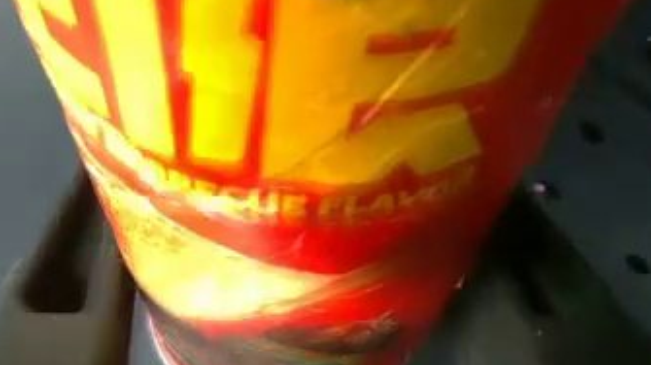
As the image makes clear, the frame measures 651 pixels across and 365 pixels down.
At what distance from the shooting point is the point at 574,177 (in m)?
0.155

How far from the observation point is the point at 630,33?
12.3cm

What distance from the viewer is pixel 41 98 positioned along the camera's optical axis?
19.1cm

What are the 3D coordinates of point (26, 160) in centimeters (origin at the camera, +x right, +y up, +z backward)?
(-8.9, 0.6, -18.0)

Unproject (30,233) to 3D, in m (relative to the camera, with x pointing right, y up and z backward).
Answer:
(-0.082, -0.015, -0.169)

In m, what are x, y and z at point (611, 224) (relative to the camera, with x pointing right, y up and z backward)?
(0.064, -0.009, -0.154)

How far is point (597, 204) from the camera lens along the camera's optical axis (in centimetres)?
15.4

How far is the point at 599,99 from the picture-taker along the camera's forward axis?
137mm

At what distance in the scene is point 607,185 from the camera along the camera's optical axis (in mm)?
149

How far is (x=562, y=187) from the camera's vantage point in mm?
159

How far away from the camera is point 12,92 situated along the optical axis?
0.191 meters

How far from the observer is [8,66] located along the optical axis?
0.196 m
